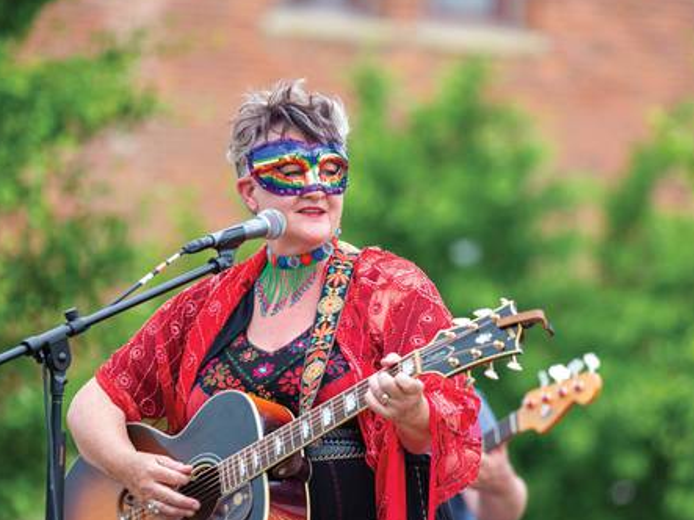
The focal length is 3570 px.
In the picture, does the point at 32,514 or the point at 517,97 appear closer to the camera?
the point at 32,514

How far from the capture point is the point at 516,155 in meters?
24.4

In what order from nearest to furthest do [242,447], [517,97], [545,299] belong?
[242,447] → [545,299] → [517,97]

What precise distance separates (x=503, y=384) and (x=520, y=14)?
6.76 meters

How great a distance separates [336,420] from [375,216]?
15.7 metres

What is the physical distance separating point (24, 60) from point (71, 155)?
0.78m

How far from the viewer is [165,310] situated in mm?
9324

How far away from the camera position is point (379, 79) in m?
24.9

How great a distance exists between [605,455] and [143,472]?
15.4m

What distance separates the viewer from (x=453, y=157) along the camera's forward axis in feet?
81.6

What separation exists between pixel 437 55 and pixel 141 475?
1999 centimetres

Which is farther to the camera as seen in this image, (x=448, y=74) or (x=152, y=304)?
(x=448, y=74)

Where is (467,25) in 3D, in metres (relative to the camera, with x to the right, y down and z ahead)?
(0.98, -1.91, 29.11)

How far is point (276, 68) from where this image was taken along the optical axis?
28094 mm

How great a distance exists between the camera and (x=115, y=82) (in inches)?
671

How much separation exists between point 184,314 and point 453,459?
1.40 m

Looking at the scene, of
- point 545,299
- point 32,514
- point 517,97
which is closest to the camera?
point 32,514

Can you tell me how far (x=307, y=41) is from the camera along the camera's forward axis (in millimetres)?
28313

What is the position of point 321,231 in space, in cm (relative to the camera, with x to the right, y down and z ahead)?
(-6, -7, 872)

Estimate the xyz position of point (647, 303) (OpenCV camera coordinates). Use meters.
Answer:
(2.04, 0.29, 24.22)

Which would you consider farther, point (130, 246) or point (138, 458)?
point (130, 246)

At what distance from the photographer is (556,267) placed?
82.0ft

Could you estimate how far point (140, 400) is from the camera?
9372mm
